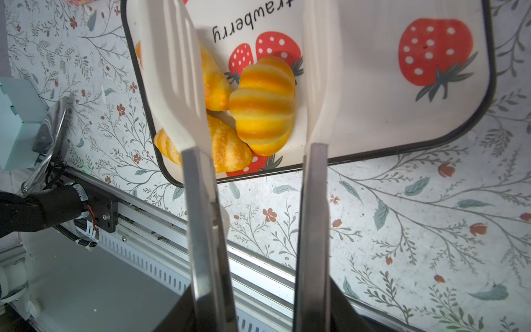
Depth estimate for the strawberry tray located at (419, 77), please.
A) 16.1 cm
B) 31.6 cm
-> A
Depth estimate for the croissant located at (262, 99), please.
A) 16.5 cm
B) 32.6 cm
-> A
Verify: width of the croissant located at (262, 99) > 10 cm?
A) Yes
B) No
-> B
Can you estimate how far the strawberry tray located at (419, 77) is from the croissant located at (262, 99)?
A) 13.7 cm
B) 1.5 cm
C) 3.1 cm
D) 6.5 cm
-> A
